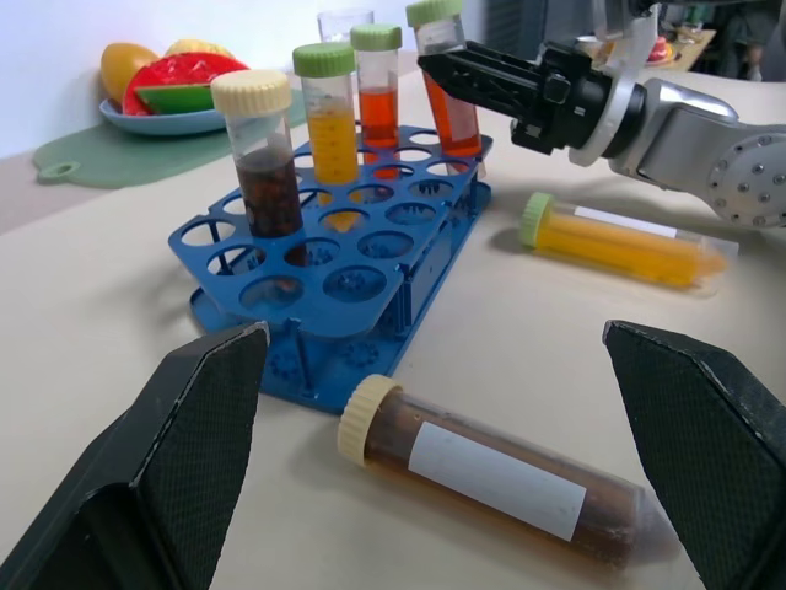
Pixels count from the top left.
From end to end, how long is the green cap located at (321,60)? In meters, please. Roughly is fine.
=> 0.03 m
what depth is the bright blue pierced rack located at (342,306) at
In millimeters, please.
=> 206 mm
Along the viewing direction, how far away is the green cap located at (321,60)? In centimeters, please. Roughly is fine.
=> 26 cm
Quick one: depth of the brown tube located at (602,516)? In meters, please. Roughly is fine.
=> 0.15 m
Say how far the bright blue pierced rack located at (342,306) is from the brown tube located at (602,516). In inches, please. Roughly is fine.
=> 5 in
